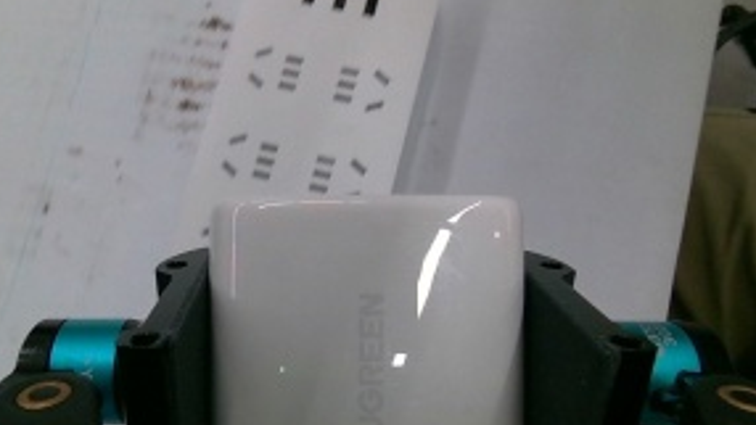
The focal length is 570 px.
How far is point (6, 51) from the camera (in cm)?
29.6
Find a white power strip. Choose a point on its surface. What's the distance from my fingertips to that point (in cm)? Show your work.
Where the fingertips would meet: at (358, 317), depth ≈ 11.2 cm
White power strip: at (323, 64), depth ≈ 25.3 cm
Ahead = object depth - fingertip depth = 25.3 - 11.2 = 14.1 cm
Right of the fingertips ≈ -0.2 cm
Down from the fingertips ≈ -10.4 cm
Straight-line distance = √(ahead² + right² + down²) = √(14.1² + (-0.2)² + (-10.4)²) = 17.5 cm
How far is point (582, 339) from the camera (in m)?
0.075
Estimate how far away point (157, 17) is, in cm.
29.5
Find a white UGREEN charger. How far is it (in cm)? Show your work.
Location: (371, 283)
Opposite edges: (215, 365), (519, 365)
Size in pixels = 519 - 215 = 304 px
True size ≈ 4.7 cm
Depth = focal length · true size / size in pixels = 570 · 4.7 / 304 = 8.8 cm
